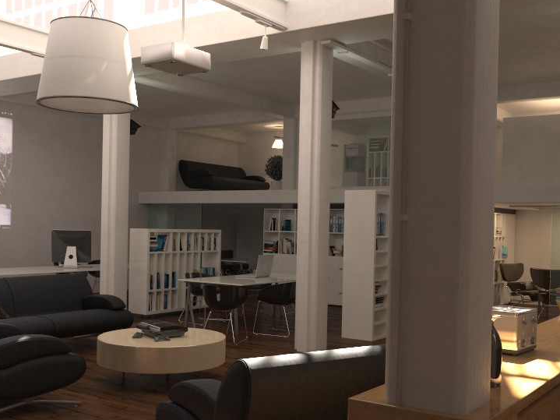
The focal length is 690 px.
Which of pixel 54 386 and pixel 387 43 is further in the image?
pixel 387 43

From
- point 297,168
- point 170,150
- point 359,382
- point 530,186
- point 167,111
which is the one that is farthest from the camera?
point 170,150

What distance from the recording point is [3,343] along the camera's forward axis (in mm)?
6940

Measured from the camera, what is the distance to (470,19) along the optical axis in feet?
10.3

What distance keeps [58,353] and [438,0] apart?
568cm

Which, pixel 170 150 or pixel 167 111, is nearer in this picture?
pixel 167 111

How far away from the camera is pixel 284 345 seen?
11619mm

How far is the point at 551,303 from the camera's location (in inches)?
572

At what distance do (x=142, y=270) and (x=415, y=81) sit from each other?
1188 centimetres

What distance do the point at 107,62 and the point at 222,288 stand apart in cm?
420

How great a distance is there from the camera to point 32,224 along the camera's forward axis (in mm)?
18157

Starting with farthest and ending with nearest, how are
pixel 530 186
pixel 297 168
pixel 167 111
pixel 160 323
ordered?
1. pixel 167 111
2. pixel 297 168
3. pixel 530 186
4. pixel 160 323

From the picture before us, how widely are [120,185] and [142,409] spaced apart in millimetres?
7230

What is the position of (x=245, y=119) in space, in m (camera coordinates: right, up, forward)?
(-0.99, 2.60, 20.04)

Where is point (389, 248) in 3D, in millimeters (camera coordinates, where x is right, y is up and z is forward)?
(534, -189, 3343)

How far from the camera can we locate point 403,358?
3.26 m

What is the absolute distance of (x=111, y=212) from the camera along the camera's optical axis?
45.4 feet

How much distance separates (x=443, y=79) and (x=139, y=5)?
1049 cm

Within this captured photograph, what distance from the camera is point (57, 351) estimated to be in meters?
7.28

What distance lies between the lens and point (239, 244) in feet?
82.2

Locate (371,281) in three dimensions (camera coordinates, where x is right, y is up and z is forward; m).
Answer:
(1.63, -1.28, 12.30)

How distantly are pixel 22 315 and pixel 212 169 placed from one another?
12882 millimetres

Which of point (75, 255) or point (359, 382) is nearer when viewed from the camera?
point (359, 382)
